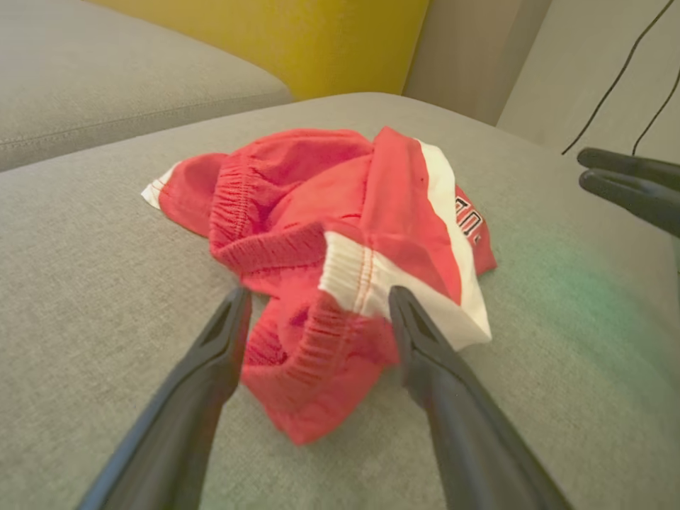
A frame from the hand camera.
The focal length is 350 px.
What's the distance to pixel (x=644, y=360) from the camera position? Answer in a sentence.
It's about 225 mm away.
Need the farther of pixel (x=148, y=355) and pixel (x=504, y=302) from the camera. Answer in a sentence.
The farther one is pixel (x=504, y=302).
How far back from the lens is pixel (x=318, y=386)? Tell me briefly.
Roughly 108 mm.
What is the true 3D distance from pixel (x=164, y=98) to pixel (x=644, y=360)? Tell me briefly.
Roughly 589 mm.
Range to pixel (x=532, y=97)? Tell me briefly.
Estimated at 978 mm.
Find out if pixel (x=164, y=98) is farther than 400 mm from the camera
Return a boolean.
True
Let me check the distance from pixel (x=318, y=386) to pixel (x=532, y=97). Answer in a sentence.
I'd say 1122 mm.
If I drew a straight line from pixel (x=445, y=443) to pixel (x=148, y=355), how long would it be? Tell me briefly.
Straight line: 124 mm.
